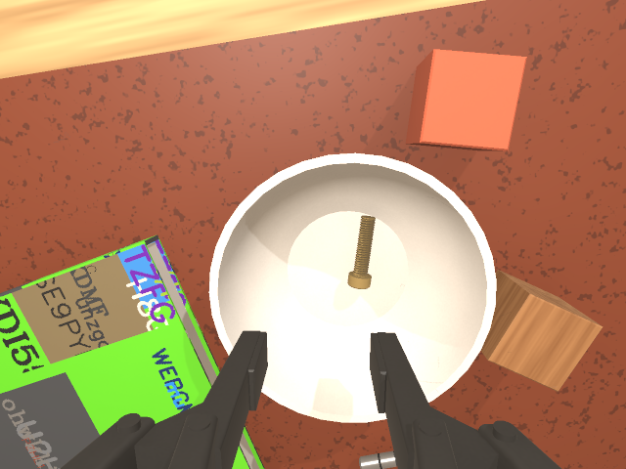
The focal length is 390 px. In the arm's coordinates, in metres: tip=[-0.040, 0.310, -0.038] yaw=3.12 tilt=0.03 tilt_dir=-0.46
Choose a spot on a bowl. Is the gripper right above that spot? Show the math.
Bowl: at (311, 297)
Going straight down, the gripper lands at: (322, 304)
Gap right in the image ≈ -0.005 m
Gap up in the image ≈ 0.003 m
Image right, in the arm's axes = (cos(yaw), sin(yaw)) = (cos(3.12), sin(3.12)) = (-1.000, 0.022)
Image up, in the arm's axes = (-sin(yaw), cos(yaw)) = (-0.022, -1.000)
Move = gap right × image right + gap up × image up = -0.005 × (-1.000, 0.022) + 0.003 × (-0.022, -1.000) = (0.005, -0.003) m
Goal = tip + move = (-0.040, 0.310) + (0.005, -0.003) = (-0.035, 0.307) m
Distance to move = √(0.005² + (-0.003)²) = 0.006 m
Lined up (within 0.02 m)? 0.006 < 0.02, so yes
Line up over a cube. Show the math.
Cube: at (536, 332)
Going straight down, the gripper lands at: (322, 304)
Gap right in the image ≈ 0.076 m
Gap up in the image ≈ 0.002 m
Image right, in the arm's axes = (cos(yaw), sin(yaw)) = (cos(3.12), sin(3.12)) = (-1.000, 0.022)
Image up, in the arm's axes = (-sin(yaw), cos(yaw)) = (-0.022, -1.000)
Move = gap right × image right + gap up × image up = 0.076 × (-1.000, 0.022) + 0.002 × (-0.022, -1.000) = (-0.076, 0.000) m
Goal = tip + move = (-0.040, 0.310) + (-0.076, 0.000) = (-0.116, 0.310) m
Distance to move = √((-0.076)² + 0.000²) = 0.076 m
Lined up before the move (within 0.02 m)? 0.076 ≥ 0.02, so no
